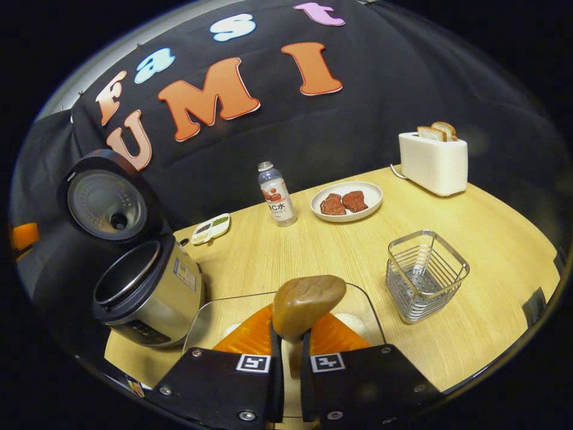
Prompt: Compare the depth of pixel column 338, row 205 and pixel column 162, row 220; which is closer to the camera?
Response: pixel column 162, row 220

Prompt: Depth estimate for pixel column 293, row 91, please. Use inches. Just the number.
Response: 19.9

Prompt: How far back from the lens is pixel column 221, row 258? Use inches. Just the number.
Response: 18.4

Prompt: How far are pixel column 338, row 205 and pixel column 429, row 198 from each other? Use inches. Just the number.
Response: 9.6

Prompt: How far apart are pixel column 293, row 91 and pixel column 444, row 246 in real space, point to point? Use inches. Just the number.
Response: 24.8

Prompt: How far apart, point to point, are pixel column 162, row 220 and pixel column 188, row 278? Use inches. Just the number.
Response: 5.8

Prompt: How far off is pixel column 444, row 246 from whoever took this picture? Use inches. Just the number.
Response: 6.6

